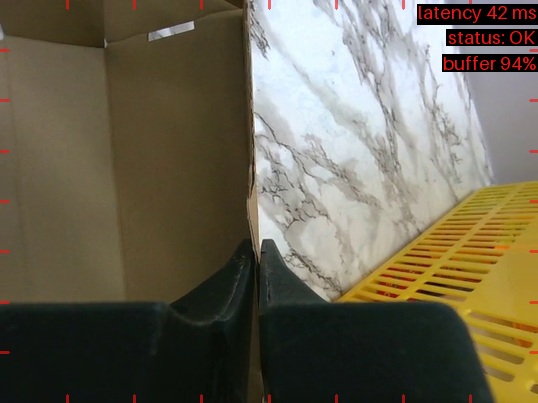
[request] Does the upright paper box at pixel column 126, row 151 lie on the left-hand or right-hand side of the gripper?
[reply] left
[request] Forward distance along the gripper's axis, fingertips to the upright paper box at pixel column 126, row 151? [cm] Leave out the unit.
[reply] 6.2
